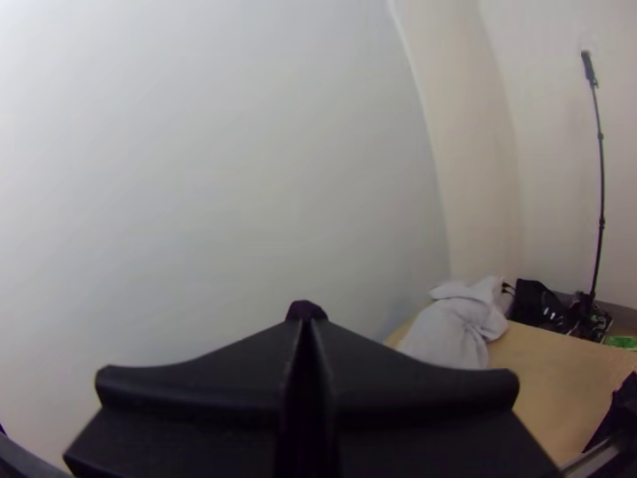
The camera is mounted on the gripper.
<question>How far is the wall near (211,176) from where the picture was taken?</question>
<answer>52.8 centimetres</answer>
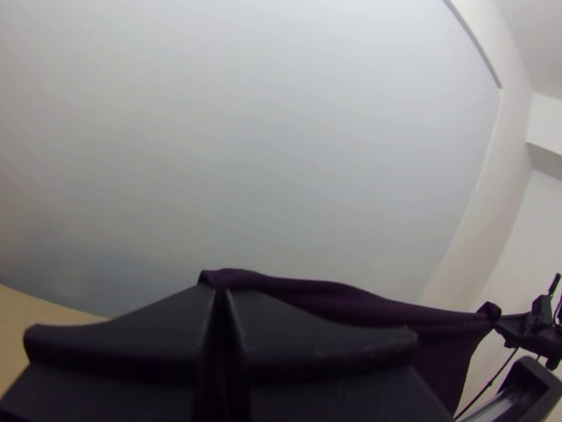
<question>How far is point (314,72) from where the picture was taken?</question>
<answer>61.1 centimetres</answer>
